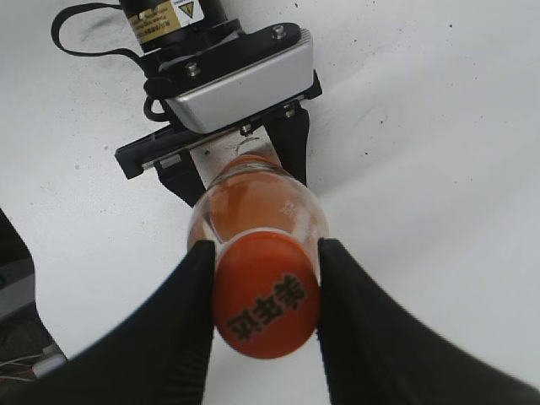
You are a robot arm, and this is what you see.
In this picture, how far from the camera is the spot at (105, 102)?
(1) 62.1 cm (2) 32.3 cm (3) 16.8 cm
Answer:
(2) 32.3 cm
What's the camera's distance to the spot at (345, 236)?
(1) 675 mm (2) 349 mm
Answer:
(2) 349 mm
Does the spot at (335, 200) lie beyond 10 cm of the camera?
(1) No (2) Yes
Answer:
(2) Yes
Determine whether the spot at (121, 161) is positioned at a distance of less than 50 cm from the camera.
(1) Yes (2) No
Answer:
(1) Yes
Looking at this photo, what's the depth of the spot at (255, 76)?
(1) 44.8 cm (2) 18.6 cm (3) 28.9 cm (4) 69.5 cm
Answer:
(2) 18.6 cm
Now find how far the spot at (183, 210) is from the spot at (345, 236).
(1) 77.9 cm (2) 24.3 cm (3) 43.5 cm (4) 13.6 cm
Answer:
(4) 13.6 cm
